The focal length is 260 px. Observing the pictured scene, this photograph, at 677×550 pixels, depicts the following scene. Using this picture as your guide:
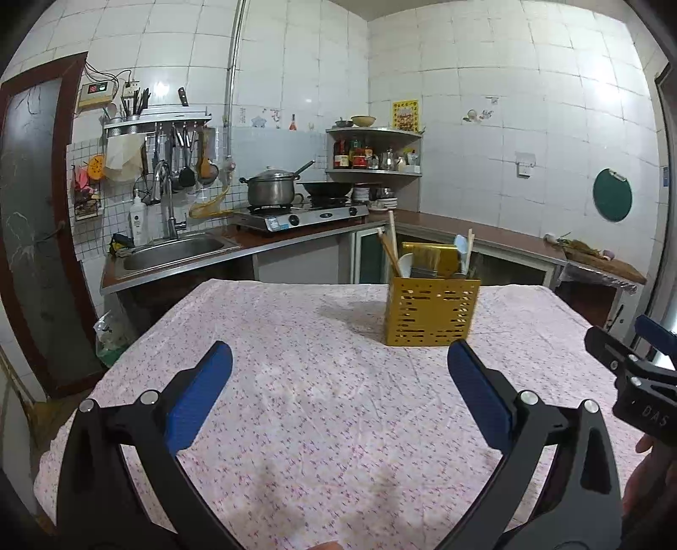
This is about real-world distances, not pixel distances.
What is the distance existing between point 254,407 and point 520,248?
1.340 metres

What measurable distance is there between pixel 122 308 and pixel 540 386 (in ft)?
3.818

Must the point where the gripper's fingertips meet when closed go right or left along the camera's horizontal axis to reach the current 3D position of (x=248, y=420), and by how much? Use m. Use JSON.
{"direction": "left", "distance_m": 0.114}

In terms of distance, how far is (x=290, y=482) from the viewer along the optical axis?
20.0 cm

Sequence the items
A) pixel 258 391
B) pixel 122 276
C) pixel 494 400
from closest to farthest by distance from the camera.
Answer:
pixel 494 400 < pixel 258 391 < pixel 122 276

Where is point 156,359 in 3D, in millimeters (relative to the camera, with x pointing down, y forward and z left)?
(154, 350, 312)

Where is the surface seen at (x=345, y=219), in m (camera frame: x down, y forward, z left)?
(-0.290, 1.490, -0.042)

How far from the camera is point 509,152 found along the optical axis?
1.402m

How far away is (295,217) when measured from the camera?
3.918ft

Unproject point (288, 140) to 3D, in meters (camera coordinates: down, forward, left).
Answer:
(-0.882, 1.613, 0.341)

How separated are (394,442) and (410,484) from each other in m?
0.062

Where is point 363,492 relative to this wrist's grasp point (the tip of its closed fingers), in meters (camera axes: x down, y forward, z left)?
(0.191, 0.061, -0.026)

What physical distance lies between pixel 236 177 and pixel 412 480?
159.6cm

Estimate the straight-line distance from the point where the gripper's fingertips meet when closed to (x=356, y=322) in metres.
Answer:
0.390

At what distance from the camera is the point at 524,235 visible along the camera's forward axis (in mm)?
1404

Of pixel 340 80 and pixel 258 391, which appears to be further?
pixel 340 80

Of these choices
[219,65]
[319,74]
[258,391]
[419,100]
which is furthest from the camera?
[419,100]

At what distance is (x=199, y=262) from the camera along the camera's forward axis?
0.832 metres

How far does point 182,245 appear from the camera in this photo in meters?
1.047

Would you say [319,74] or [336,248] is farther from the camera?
[319,74]

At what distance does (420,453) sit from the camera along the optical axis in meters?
0.234

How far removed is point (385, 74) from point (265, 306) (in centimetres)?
230.7

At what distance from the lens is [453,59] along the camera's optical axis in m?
1.391

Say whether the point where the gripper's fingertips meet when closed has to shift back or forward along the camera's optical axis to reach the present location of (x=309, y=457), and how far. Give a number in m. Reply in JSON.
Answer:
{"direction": "forward", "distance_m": 0.103}

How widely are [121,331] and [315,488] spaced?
0.916 meters

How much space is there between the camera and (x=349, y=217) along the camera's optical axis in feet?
4.828
